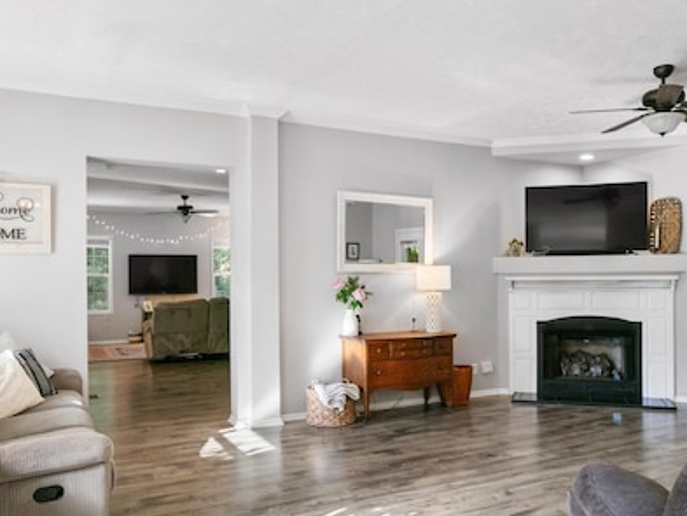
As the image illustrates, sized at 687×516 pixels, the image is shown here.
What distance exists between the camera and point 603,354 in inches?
233

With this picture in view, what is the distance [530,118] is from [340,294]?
2.27m

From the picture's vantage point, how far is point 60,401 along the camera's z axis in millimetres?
3575

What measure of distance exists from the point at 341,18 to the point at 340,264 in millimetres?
2470

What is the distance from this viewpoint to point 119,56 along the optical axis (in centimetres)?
391

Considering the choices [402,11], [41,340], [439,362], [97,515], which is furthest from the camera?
[439,362]

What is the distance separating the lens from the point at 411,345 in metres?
5.18

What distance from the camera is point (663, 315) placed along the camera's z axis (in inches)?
219

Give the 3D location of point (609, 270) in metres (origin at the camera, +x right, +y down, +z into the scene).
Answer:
(2.56, 0.12, 5.64)

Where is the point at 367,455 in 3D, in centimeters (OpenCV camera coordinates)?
(17, 135, 407)

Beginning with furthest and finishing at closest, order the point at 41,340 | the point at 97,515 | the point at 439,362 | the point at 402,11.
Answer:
the point at 439,362 > the point at 41,340 > the point at 402,11 > the point at 97,515

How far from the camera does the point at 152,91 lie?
461 cm

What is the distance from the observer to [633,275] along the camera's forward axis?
558 centimetres

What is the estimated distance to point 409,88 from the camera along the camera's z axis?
4.50 m

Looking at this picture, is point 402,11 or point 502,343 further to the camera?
point 502,343

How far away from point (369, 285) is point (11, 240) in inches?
112

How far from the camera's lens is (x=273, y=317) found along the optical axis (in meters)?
4.98

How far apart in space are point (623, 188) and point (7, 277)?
17.3ft

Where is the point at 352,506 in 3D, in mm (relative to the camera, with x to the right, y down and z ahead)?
(51, 1318, 3147)

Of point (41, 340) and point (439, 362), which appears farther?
point (439, 362)

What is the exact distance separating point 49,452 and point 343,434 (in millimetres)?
2629

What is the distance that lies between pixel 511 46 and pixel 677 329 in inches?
138

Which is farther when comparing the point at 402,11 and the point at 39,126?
the point at 39,126
